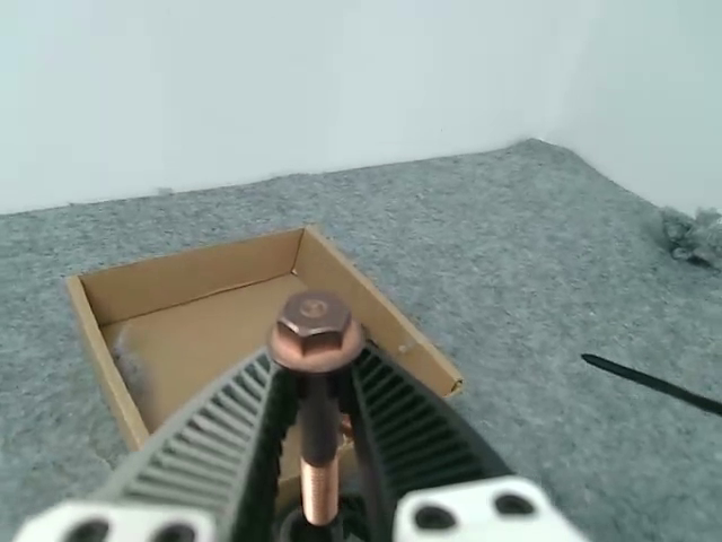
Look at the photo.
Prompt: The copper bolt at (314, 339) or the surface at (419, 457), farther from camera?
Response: the copper bolt at (314, 339)

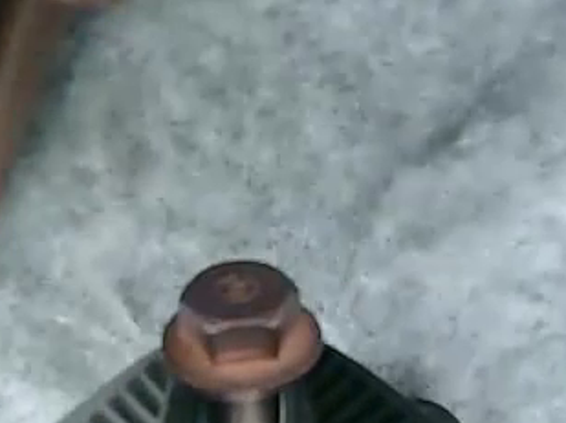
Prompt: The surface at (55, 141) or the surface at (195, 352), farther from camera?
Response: the surface at (55, 141)

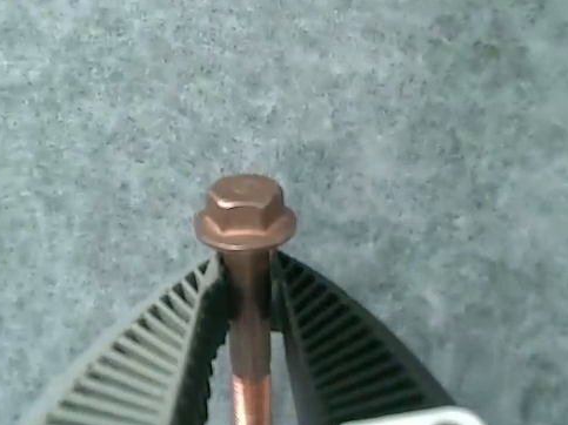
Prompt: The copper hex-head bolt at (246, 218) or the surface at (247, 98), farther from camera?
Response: the surface at (247, 98)

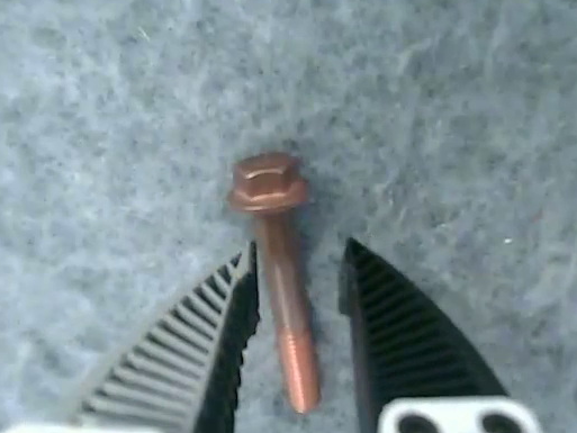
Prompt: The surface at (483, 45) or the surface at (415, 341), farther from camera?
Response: the surface at (483, 45)

